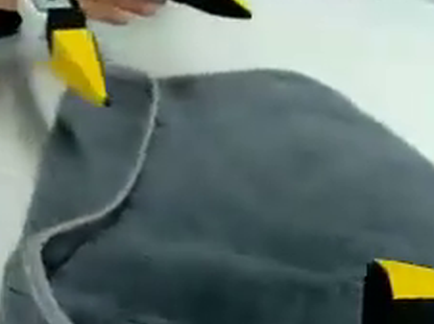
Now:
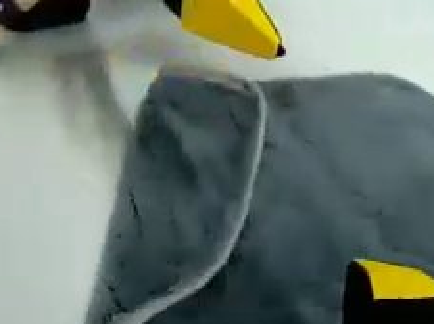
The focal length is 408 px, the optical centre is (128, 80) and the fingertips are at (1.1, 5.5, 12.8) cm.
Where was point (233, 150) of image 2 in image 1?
[129, 134]
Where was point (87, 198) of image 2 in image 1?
[12, 191]
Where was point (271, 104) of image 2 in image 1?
[167, 94]
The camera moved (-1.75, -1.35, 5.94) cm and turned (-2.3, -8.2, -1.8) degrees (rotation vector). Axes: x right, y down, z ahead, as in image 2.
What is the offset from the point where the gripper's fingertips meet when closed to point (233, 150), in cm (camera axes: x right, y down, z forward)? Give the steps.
In image 1: (129, 134)
Lens distortion: small
Corrected for the turn = (129, 134) rotated by (2.3, 8.2, 1.8) degrees = (186, 119)
Parallax in x = 186 - 233 = -47 px
Pixels from centre = 186 - 128 = 58 px
Depth = (focal length * move right - pixels from centre * move ahead) / parallax = (408 * (-1.75) - 58 * 5.94) / (-47) = (-714 - 344.52) / (-47) = -1058.52 / (-47) = 22.5 cm
Right of the camera ~ 6.0 cm
Down from the camera ~ 4.0 cm
Offset = (right, down, depth) - fingertips = (6.0, 4.0, 22.5) - (1.1, 5.5, 12.8) = (4.9, -1.5, 9.7) cm
Between the fingers? no
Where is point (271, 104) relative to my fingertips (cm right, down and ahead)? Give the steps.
In image 1: (167, 94)
Lens distortion: too large to triangulate
Depth ~ 27.4 cm
Right of the camera ~ 10.0 cm
Down from the camera ~ 1.7 cm
Offset = (right, down, depth) - fingertips = (10.0, 1.7, 27.4) - (1.1, 5.5, 12.8) = (8.9, -3.8, 14.6) cm
Between the fingers? no
